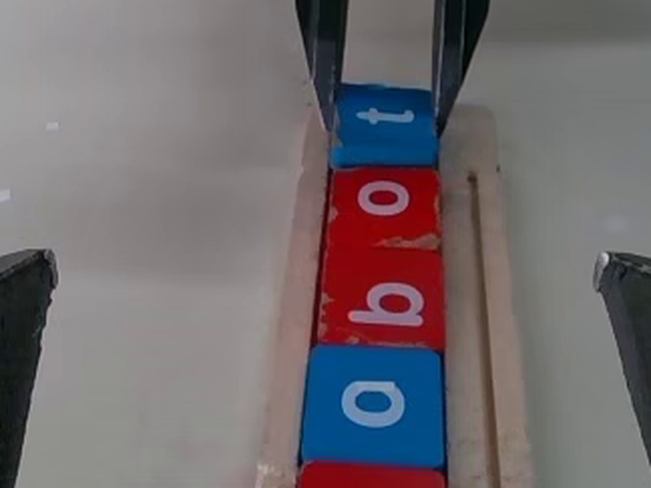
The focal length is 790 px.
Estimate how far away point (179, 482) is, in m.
0.18
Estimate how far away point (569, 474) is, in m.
0.17
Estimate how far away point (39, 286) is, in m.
0.10
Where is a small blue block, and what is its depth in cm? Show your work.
Pixel: (372, 398)
Edges: (305, 403), (443, 409)
Apparent span = sqrt((443 - 305)^2 + (409 - 403)^2) = 138 px
Actual span ≈ 3.1 cm
Distance from the camera = focal length * actual span / apparent span = 790 * 3.1 / 138 = 17.7 cm
